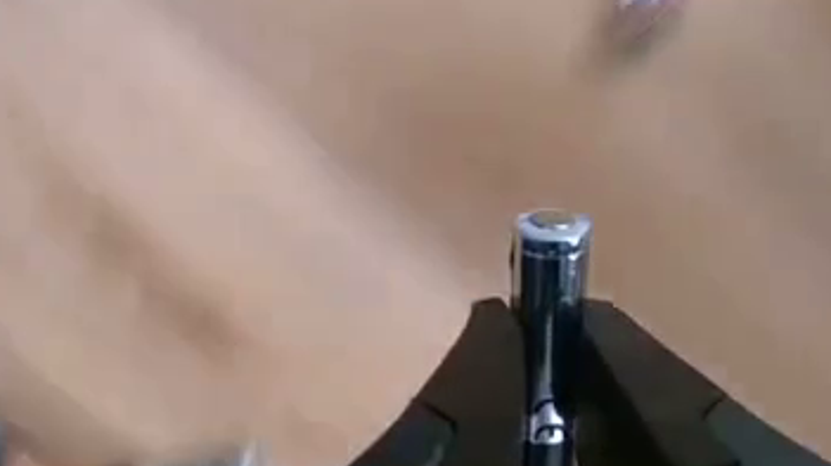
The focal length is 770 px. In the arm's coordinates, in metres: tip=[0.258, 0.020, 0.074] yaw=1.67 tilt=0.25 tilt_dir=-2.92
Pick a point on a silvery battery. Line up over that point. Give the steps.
Silvery battery: at (550, 261)
Where the gripper would land: (528, 239)
Error right in the image: about -0.001 m
Error up in the image: about 0.013 m (as if seen from straight overhead; perspective puts the point's pixel below the landing spot)
Image right, in the arm's axes = (cos(yaw), sin(yaw)) = (cos(1.67), sin(1.67)) = (-0.099, 0.995)
Image up, in the arm's axes = (-sin(yaw), cos(yaw)) = (-0.995, -0.099)
Move = error right * image right + error up * image up = -0.001 * (-0.099, 0.995) + 0.013 * (-0.995, -0.099) = (-0.013, -0.002) m
Target = tip + move = (0.258, 0.020) + (-0.013, -0.002) = (0.245, 0.018) m
Distance to move = sqrt((-0.013)^2 + (-0.002)^2) = 0.013 m
Lined up before moving (within 0.02 m)? 0.013 < 0.02, so yes
